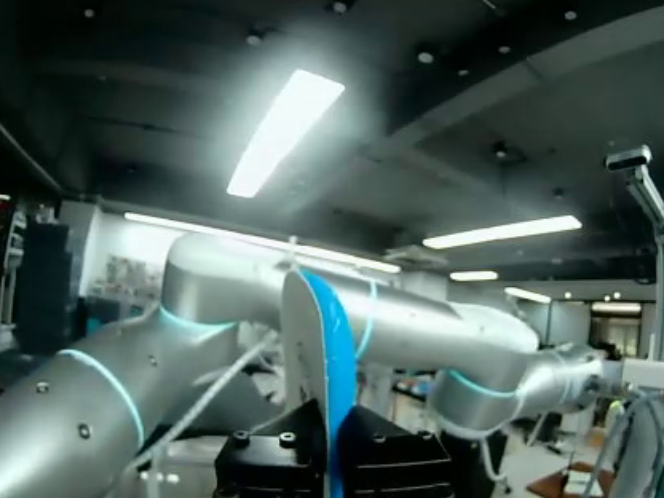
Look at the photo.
Query: Depth-wise, the spot at (387, 237) or the spot at (527, 181): which comes first?
Result: the spot at (527, 181)
Query: Given 100 cm, is the spot at (495, 130) nearer the camera than that?
Result: no
Query: Please tell me the depth of the spot at (185, 69) as seen from the camera.
Result: 232 cm
Query: Compute the depth of the spot at (436, 158) in camera coordinates.
Result: 319 cm
